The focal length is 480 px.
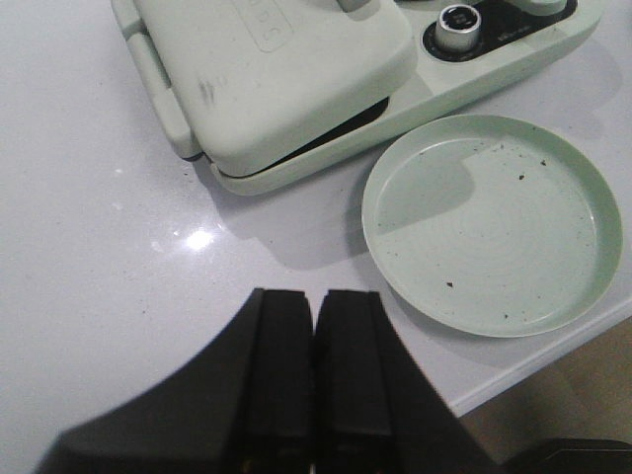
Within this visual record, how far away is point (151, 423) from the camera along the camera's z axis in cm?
6.5

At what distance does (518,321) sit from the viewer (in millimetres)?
336

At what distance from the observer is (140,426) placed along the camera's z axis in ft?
0.21

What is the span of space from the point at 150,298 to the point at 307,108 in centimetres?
18.9

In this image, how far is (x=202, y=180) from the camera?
42.0 cm

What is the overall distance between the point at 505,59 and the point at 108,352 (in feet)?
1.21

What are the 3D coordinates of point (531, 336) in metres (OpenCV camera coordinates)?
(0.148, 0.083, 0.336)

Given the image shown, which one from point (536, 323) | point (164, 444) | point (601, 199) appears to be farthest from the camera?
point (601, 199)

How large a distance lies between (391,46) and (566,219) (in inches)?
7.33

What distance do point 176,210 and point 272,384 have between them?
0.35 metres

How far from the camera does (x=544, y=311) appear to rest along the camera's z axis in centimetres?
33.7

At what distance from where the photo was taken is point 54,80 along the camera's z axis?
0.49m

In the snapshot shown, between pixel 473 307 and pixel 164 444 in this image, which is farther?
pixel 473 307

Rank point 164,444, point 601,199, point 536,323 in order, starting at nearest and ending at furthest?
point 164,444 → point 536,323 → point 601,199

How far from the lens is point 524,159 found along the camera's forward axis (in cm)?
39.4

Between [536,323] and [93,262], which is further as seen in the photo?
[93,262]

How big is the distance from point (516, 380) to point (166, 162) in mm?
328

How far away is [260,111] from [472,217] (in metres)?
0.18

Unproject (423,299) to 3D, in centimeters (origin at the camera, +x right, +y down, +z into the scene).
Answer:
(7.6, 6.1, 34.8)

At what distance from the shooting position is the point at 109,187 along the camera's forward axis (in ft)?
1.39

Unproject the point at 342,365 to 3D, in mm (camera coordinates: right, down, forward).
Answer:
(4, 26, 85)

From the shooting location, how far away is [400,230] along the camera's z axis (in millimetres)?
376

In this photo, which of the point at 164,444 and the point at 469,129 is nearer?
the point at 164,444
